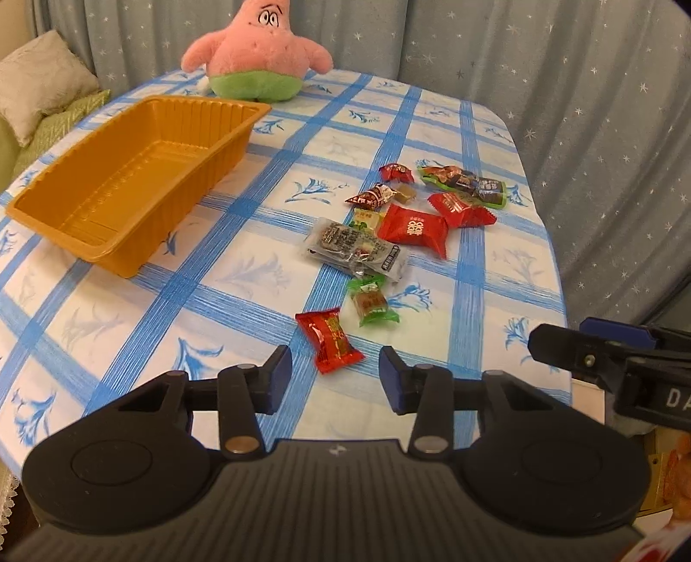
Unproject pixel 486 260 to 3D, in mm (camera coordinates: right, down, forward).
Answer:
(146, -13, 293)

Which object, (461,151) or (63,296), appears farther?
(461,151)

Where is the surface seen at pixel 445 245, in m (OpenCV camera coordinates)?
(0.105, -0.027, 0.299)

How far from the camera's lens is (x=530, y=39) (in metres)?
0.47

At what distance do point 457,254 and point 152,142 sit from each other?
1.381ft

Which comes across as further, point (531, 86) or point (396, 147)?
point (531, 86)

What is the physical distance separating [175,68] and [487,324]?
1075mm

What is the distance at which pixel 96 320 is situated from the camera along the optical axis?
0.21m

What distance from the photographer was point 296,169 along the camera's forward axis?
357 mm

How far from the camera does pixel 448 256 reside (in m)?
0.29

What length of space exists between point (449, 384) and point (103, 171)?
429 mm

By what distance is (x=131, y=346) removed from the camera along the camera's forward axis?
0.662 feet

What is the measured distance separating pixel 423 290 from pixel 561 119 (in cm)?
73.8

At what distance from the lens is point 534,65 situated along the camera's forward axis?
51.1 cm

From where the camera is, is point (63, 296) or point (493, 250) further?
point (493, 250)

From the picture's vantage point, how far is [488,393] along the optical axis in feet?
0.26

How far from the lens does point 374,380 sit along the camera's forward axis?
0.686 ft

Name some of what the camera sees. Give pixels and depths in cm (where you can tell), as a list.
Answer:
- pink star plush toy (257, 51): 37.7 cm
- green-edged bag (467, 180): 34.3 cm
- blue-checked tablecloth (242, 276): 25.5 cm
- red pouch (414, 227): 28.0 cm
- clear grey packet (354, 248)
- green-wrapped candy (369, 300): 23.4 cm
